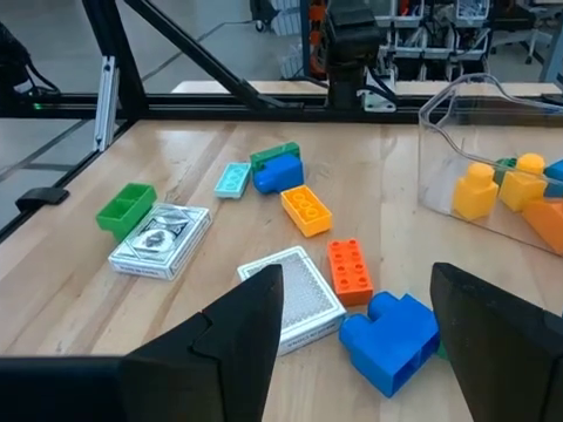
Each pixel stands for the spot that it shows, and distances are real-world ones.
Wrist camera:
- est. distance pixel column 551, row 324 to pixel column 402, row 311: 0.231 m
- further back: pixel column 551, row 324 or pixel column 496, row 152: pixel column 496, row 152
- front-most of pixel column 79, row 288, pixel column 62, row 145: pixel column 79, row 288
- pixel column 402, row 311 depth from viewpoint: 0.282 m
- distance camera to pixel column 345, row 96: 0.592 m
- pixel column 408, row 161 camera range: 0.504 m
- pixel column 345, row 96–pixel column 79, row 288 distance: 0.444 m
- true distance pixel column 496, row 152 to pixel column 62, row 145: 2.500 m
